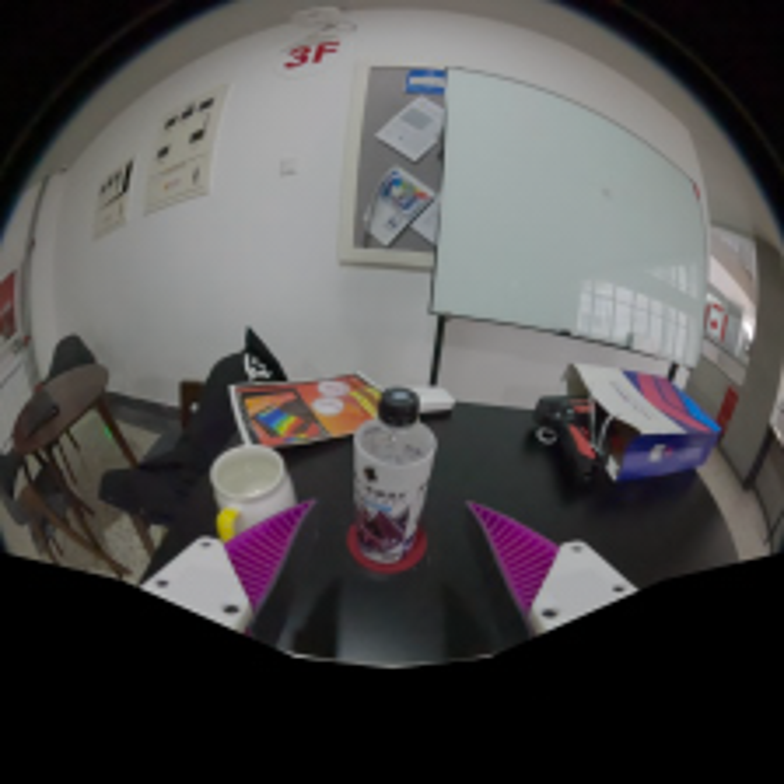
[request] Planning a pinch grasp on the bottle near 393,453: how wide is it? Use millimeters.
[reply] ~59 millimeters.
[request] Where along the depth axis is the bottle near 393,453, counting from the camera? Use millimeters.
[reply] ~231 millimeters.
